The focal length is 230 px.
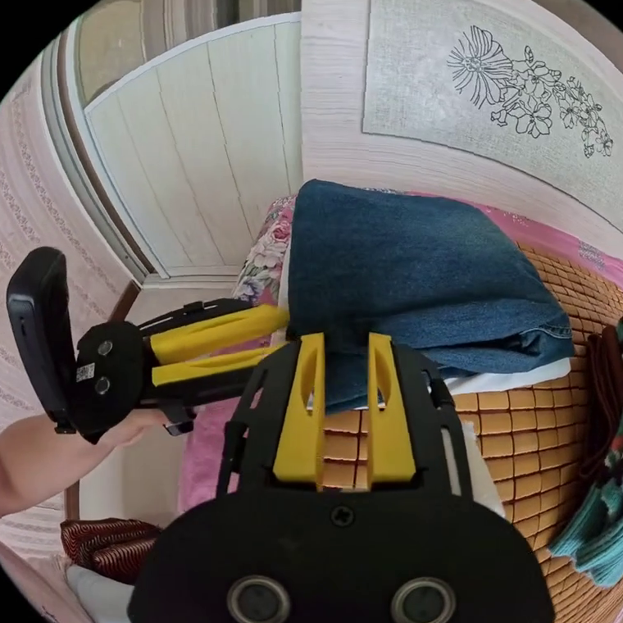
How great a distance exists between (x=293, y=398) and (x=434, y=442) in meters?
0.051

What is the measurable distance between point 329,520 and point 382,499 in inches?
0.53

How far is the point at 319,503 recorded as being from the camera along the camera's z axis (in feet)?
0.140

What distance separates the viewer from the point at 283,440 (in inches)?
2.59

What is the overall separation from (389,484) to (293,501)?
1.09 inches

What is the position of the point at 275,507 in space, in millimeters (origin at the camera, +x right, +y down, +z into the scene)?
(-10, 46, 43)

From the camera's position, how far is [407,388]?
0.256 ft

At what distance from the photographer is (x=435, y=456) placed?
53mm

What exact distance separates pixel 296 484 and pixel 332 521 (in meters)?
0.019

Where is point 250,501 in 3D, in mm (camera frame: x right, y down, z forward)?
(-17, 45, 44)

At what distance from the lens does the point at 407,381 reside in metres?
0.081

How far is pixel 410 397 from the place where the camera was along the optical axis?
74mm

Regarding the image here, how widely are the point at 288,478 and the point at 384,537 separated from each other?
1.24 inches

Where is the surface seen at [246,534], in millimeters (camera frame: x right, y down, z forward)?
(-17, 50, 36)

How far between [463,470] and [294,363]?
0.075m

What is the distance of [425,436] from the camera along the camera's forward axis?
0.197 feet

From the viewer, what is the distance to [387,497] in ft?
0.136

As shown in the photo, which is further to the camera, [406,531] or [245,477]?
[245,477]

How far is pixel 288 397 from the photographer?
81 mm
